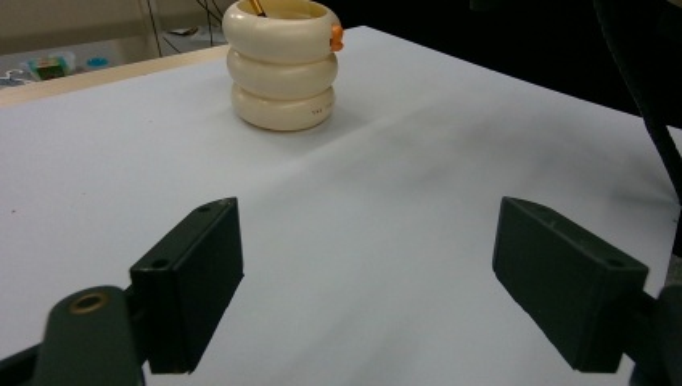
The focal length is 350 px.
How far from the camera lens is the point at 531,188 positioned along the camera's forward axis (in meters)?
0.305

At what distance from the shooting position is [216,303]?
0.270 ft

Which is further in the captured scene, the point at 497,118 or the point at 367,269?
the point at 497,118

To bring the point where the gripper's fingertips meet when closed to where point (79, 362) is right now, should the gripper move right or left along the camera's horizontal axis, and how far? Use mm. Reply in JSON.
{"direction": "left", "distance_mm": 45}

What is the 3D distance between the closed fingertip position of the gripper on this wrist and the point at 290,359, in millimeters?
102

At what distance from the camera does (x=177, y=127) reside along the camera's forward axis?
32.0cm

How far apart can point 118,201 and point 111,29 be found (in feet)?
4.555

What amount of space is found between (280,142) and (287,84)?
2.06 inches

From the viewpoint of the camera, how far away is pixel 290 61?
0.286 meters

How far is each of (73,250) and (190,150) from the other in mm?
118

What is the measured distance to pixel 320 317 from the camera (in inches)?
7.58

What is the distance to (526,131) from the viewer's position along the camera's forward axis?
0.384 m

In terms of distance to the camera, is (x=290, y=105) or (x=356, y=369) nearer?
(x=356, y=369)

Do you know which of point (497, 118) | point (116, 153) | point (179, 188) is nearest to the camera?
point (179, 188)

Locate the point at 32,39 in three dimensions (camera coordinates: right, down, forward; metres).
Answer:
(-1.067, -0.534, 1.204)

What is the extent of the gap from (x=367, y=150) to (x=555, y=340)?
0.848 ft

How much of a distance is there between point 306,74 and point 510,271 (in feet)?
0.817

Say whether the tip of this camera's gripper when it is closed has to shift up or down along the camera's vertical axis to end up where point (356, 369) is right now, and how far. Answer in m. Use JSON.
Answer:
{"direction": "down", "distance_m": 0.080}

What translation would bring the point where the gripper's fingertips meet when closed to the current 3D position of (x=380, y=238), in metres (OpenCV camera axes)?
(0.018, 0.024, 0.128)

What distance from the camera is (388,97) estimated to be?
0.415 meters

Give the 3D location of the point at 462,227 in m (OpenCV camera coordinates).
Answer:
(0.091, 0.025, 0.260)

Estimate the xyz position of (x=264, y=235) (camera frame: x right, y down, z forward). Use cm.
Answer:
(-5.1, 2.8, 23.3)

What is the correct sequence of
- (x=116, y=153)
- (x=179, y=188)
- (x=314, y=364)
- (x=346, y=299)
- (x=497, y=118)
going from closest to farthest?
(x=314, y=364), (x=346, y=299), (x=179, y=188), (x=116, y=153), (x=497, y=118)

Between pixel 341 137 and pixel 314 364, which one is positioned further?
pixel 341 137

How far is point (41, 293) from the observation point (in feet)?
0.606

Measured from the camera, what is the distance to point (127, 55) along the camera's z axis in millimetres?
1496

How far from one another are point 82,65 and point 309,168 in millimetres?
1891
